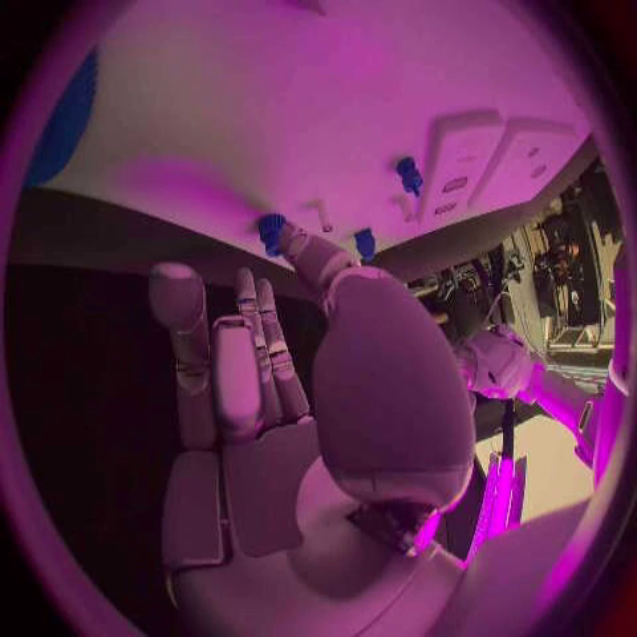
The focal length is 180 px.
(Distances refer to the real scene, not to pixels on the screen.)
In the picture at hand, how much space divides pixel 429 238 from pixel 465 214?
0.066 metres

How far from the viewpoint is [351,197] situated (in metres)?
0.123

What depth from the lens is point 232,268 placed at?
18.9 cm

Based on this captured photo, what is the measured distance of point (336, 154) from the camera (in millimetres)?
85

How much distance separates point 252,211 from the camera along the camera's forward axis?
4.41 inches

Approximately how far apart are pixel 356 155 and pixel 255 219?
7.8cm

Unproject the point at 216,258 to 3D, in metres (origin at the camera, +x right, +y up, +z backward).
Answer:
(-0.095, 0.048, -0.158)

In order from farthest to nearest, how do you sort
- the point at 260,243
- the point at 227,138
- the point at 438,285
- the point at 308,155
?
the point at 438,285
the point at 260,243
the point at 308,155
the point at 227,138

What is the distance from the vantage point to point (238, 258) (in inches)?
6.75

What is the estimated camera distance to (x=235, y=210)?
0.105m

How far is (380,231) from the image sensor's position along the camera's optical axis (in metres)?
0.186

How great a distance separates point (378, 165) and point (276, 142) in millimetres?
67

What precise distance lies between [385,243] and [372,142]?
0.154m

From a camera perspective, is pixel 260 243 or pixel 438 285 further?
pixel 438 285

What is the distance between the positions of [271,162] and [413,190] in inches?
3.64

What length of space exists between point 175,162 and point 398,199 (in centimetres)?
16.3

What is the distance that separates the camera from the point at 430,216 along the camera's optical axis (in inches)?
6.23

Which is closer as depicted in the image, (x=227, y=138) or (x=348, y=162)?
(x=227, y=138)

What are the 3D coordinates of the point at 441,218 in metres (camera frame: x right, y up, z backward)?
(0.150, 0.095, -0.165)

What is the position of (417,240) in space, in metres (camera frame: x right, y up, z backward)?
(0.156, 0.094, -0.232)

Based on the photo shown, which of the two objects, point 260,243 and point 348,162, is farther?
point 260,243

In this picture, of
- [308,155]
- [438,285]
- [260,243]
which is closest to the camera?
[308,155]

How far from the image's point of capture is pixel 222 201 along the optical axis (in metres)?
0.093
